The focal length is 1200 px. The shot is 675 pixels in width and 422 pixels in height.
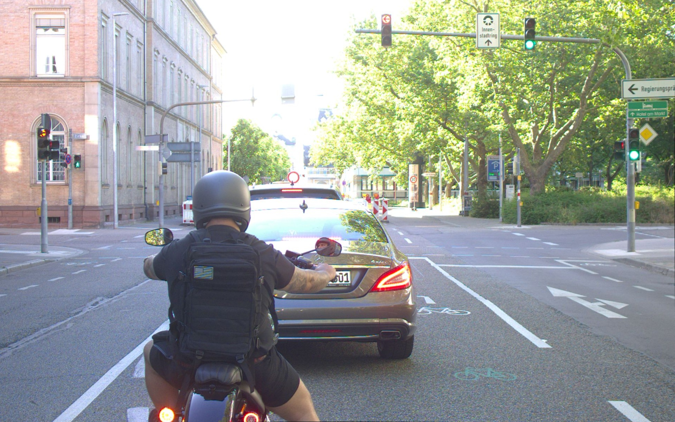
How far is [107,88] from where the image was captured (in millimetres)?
48266

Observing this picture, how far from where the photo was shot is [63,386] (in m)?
9.57

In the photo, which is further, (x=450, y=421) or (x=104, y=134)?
(x=104, y=134)

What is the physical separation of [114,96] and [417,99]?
87.2 feet

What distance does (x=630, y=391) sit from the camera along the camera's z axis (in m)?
9.33

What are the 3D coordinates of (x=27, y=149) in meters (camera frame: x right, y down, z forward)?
(-12.34, -2.28, 48.37)

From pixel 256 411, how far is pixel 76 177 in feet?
148

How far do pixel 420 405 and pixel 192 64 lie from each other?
214ft

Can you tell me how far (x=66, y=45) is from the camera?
48533mm

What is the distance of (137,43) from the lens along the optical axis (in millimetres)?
55213

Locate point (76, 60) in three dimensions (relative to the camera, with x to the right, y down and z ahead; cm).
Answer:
(-1044, -584, 4856)

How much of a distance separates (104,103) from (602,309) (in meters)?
35.2

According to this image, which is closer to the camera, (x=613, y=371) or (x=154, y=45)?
(x=613, y=371)

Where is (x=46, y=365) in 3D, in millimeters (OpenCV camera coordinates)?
(-2562, 1405, 10705)

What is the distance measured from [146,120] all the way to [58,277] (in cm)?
3590

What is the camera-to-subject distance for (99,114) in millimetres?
48273

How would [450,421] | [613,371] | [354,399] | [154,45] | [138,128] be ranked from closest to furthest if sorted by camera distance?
1. [450,421]
2. [354,399]
3. [613,371]
4. [138,128]
5. [154,45]

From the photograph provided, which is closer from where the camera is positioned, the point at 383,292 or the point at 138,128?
the point at 383,292

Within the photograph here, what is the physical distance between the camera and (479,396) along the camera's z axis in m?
9.00

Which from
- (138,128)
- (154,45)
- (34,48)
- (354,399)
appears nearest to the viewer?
(354,399)

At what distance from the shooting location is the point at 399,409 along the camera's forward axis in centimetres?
848

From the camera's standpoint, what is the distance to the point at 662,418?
8218 mm

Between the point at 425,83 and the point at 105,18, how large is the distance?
26.8m
